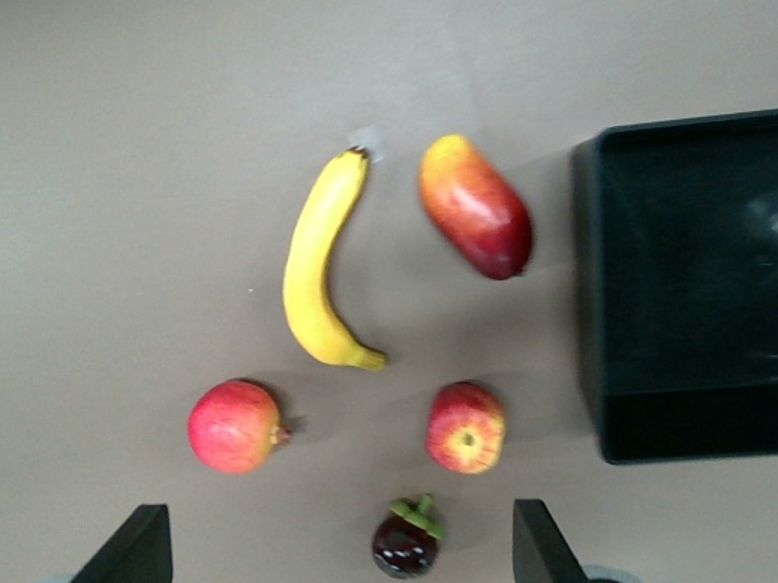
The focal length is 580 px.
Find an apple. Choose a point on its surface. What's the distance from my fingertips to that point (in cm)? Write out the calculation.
Where the fingertips would meet: at (345, 515), depth ~ 16.4 cm
Apple: at (466, 429), depth ~ 47.2 cm
Ahead = object depth - fingertip depth = 47.2 - 16.4 = 30.8 cm
Right of the fingertips ~ 7.9 cm
Down from the fingertips ~ 4.6 cm
Total distance = sqrt(ahead**2 + right**2 + down**2) = sqrt(30.8**2 + 7.9**2 + 4.6**2) = 32.1 cm
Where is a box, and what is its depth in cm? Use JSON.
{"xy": [723, 282], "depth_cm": 48.4}
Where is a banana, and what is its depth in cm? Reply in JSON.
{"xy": [317, 267], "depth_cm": 46.9}
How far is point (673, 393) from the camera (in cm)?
50.6
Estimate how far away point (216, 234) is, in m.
0.504
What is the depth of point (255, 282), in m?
0.512
